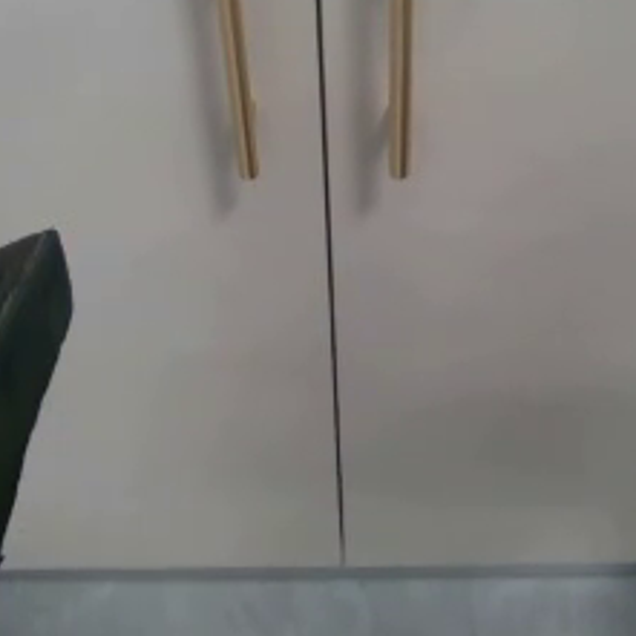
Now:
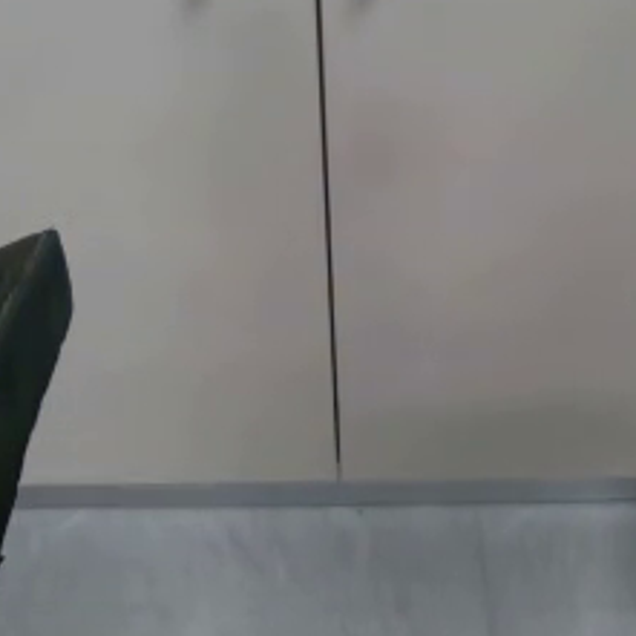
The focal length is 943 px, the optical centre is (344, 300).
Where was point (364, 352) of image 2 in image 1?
[365, 467]
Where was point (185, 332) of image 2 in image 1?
[209, 453]
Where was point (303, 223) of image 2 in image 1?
[313, 371]
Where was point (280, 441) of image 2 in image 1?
[291, 535]
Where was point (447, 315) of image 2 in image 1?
[438, 438]
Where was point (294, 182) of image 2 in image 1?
[306, 342]
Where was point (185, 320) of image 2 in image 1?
[209, 444]
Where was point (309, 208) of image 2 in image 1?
[318, 360]
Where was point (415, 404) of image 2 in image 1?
[411, 506]
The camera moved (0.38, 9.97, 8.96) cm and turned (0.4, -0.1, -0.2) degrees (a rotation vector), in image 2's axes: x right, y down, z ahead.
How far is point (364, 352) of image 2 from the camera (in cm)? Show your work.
In image 1: (365, 467)
Lens distortion: small
With the camera's turn undone = (365, 467) rotated by (-0.4, 0.1, 0.2) degrees = (366, 474)
Shift in y = 474 - 352 = 122 px
Pixels from centre = 474 - 300 = 174 px
Depth = (focal length * move down - pixels from centre * move ahead) / shift = (943 * 9.97 - 174 * 8.96) / 122 = (9401.71 - 1559.04) / 122 = 7842.67 / 122 = 64.3 cm
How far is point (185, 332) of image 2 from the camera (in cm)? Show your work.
In image 1: (209, 453)
Lens distortion: small
With the camera's turn undone = (209, 453) rotated by (-0.4, 0.1, 0.2) degrees = (210, 459)
Shift in y = 459 - 332 = 127 px
Pixels from centre = 459 - 300 = 159 px
Depth = (focal length * move down - pixels from centre * move ahead) / shift = (943 * 9.97 - 159 * 8.96) / 127 = (9401.71 - 1424.64) / 127 = 7977.07 / 127 = 62.8 cm
